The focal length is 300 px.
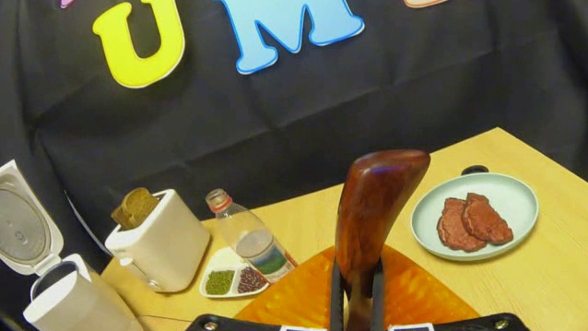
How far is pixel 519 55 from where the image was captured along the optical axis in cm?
62.4

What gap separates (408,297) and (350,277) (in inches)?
1.06

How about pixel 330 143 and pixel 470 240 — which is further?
pixel 330 143

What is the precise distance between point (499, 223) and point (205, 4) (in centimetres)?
89.8

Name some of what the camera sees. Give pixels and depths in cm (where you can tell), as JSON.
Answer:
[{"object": "white toaster", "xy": [156, 243], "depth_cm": 52.8}, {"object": "brown wooden spoon", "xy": [375, 213], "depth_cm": 9.8}, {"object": "plastic bottle", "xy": [247, 236], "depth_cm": 38.7}, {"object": "cooker", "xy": [83, 317]}]

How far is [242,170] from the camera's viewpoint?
2.932 feet

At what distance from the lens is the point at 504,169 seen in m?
0.471

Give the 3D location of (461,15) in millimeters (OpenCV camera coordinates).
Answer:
(450, -464, 628)

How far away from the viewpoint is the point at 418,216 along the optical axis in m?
0.460

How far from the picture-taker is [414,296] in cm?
9.6

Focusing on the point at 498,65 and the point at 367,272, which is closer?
the point at 367,272

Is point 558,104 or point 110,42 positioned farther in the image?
point 110,42

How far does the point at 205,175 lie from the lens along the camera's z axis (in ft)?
2.997

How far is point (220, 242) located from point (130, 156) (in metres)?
0.497

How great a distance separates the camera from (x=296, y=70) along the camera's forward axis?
76.1cm

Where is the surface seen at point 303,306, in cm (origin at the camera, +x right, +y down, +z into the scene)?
(0.1, 5.8, 9.8)

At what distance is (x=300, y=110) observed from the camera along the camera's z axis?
80.2 cm

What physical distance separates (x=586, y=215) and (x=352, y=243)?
42.2 cm
